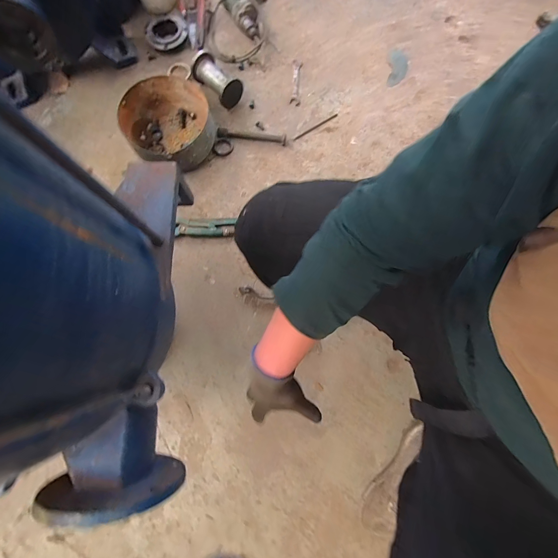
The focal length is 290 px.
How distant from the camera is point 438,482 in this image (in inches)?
13.91

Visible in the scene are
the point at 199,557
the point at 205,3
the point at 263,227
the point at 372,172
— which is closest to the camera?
the point at 263,227

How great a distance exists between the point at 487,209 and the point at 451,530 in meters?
0.328

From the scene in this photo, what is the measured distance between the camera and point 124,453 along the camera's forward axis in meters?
0.405

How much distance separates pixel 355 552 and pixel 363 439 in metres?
0.257

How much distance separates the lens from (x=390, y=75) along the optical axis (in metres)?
0.976

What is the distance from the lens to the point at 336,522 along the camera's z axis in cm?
71.3

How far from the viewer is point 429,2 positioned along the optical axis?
102.1cm

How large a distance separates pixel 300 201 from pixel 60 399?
36.0 cm

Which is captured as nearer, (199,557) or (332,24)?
(199,557)

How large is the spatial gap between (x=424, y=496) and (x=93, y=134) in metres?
1.190

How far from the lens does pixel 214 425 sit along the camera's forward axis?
76.1 centimetres

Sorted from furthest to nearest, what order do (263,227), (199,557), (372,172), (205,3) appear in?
1. (205,3)
2. (372,172)
3. (199,557)
4. (263,227)

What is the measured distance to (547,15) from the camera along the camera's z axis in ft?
3.187

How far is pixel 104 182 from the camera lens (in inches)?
34.88

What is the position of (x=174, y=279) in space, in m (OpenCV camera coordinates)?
(-0.296, 0.002, 0.824)

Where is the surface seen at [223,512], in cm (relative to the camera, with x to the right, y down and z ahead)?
(-13.8, 58.1, 72.5)

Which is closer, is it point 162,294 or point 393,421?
point 162,294

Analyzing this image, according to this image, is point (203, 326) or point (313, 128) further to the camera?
point (313, 128)

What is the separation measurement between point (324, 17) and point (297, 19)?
0.092 meters

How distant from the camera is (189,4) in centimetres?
101.5

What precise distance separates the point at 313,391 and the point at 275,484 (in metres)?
0.242

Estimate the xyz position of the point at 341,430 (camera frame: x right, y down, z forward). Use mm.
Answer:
(164, 396, 762)
